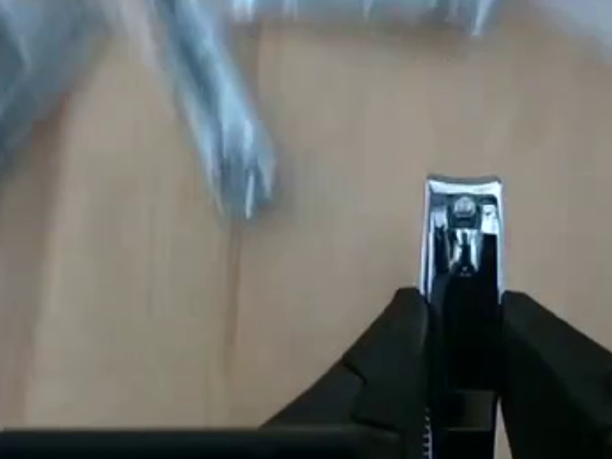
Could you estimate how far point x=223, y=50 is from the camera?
Roughly 16.3 cm
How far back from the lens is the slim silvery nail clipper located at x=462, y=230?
Roughly 9.7 cm
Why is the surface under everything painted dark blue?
It isn't dark blue; it's a light tan surface that looks like wood.
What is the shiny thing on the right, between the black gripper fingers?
It's a metal nail clipper.
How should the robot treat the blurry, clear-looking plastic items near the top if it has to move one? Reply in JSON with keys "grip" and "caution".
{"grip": "pinch gently and lift slowly", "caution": "the plastic may be slippery or crinkle, so check the hold before moving"}
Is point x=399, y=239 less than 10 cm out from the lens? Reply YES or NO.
NO
